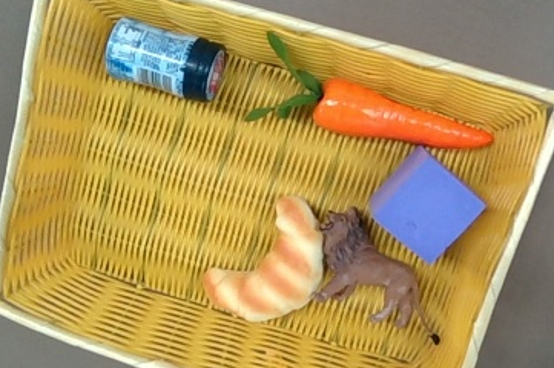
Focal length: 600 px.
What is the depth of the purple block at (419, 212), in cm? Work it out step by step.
Actual size: about 6.2 cm
Edges: (398, 236), (454, 173)
Size in the image = sqrt((454 - 398)^2 + (236 - 173)^2) = 84 px
Distance from the camera = focal length * actual size / size in the image = 600 * 6.2 / 84 = 44.3 cm
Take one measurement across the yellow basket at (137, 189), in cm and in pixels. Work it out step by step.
Actual size: about 38.3 cm
Edges: (14, 139), (506, 274)
Size in the image = sqrt((506 - 14)^2 + (274 - 139)^2) = 510 px
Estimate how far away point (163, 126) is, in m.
0.497
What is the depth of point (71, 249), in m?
0.520
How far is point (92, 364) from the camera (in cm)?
54.3
